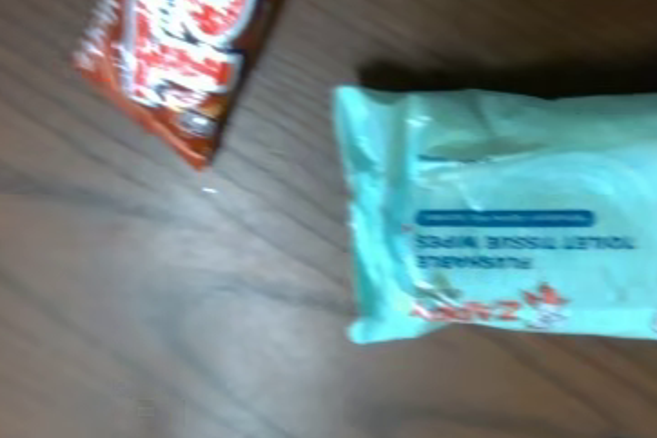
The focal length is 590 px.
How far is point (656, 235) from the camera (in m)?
0.161
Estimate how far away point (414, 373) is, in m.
0.228
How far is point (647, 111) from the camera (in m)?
0.154
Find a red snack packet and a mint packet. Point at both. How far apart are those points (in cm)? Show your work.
Red snack packet: at (175, 33), depth ≈ 16.4 cm
Mint packet: at (570, 215), depth ≈ 16.3 cm
Gap in the image plane ≈ 12.1 cm
Depth gap = 16.4 − 16.3 = 0.1 cm
Distance = √(gap in the image plane² + depth gap²) = √(12.1² + 0.1²) = 12.1 cm
